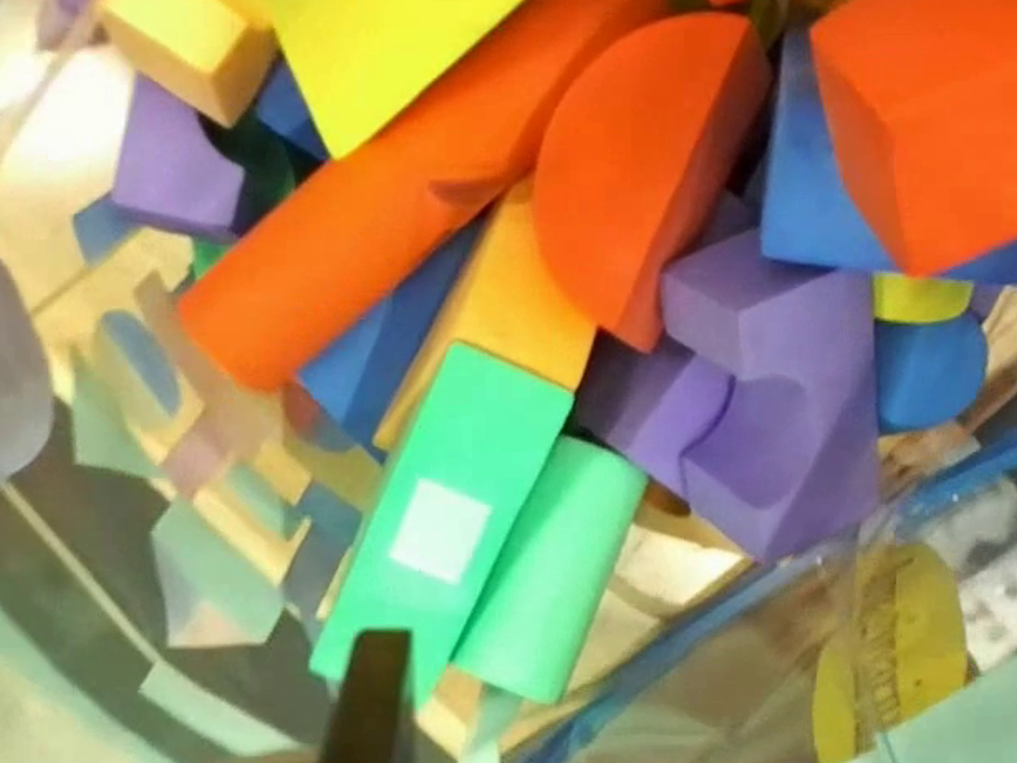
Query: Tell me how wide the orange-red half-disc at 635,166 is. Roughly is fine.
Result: 47 mm
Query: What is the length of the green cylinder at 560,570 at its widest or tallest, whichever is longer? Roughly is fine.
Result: 78 mm
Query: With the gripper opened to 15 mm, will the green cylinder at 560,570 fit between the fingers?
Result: no
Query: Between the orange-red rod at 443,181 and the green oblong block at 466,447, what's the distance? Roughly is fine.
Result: 72 mm
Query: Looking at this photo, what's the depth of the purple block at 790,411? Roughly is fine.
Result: 327 mm
